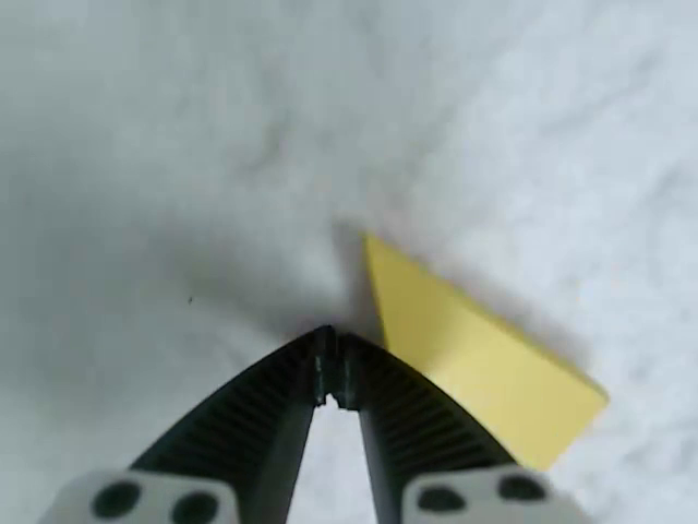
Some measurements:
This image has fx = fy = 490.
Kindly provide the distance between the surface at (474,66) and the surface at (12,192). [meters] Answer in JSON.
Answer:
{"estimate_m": 0.104}
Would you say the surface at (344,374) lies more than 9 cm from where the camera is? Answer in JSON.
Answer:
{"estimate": true}
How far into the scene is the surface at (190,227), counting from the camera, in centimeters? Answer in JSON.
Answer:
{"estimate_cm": 11.4}
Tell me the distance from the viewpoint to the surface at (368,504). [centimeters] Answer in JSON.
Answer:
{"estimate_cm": 13.5}
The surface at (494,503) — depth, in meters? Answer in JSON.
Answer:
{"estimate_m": 0.070}
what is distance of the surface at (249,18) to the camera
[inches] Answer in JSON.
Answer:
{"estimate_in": 4.0}
